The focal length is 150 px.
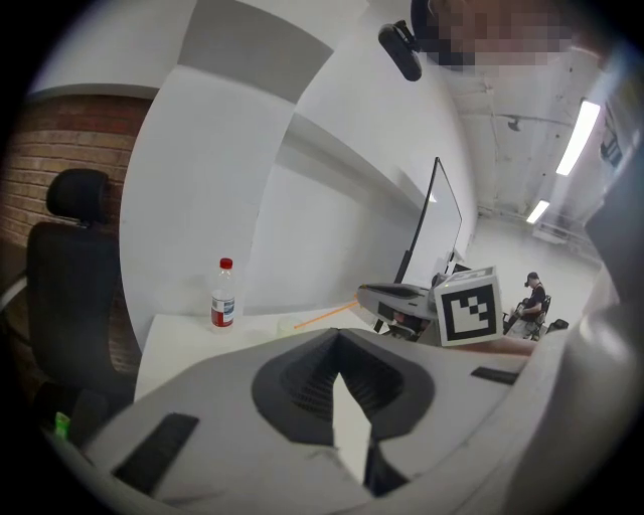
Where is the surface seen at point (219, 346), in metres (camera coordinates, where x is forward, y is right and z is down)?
(0.313, -0.278, 0.238)

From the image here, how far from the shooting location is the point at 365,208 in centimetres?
87.1

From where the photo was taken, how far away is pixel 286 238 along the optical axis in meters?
0.65

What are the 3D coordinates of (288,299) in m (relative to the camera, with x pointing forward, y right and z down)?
(0.759, -0.199, 0.227)

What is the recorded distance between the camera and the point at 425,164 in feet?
2.87

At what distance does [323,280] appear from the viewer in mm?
857

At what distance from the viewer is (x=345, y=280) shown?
0.96 m

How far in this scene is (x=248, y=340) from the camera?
1.221 ft

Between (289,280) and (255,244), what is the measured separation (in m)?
0.24

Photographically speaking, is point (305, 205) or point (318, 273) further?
point (318, 273)

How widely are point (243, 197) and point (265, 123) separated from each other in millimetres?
218

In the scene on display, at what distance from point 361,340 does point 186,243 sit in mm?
452

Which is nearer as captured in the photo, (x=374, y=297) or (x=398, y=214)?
(x=374, y=297)

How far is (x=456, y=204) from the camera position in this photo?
108.7cm

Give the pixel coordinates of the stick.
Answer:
(331, 313)

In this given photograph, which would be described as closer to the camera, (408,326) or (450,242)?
(408,326)

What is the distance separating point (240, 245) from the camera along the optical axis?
1.305 feet

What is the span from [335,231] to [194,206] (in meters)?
0.62
